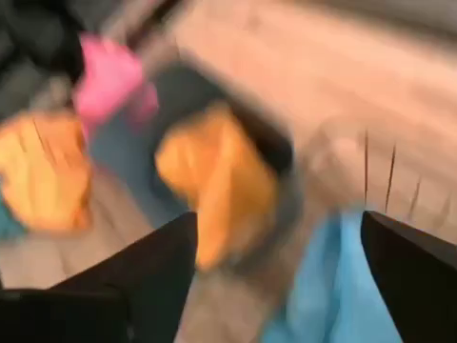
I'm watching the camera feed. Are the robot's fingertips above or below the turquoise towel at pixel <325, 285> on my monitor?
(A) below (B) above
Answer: (B) above
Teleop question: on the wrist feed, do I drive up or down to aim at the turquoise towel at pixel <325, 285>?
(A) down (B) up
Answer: (A) down
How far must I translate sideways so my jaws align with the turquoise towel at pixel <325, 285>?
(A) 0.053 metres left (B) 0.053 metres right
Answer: (B) 0.053 metres right
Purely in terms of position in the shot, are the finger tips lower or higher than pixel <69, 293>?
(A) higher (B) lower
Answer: (A) higher
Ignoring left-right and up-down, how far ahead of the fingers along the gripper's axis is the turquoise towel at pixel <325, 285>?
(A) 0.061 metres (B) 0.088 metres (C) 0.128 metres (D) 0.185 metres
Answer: (C) 0.128 metres
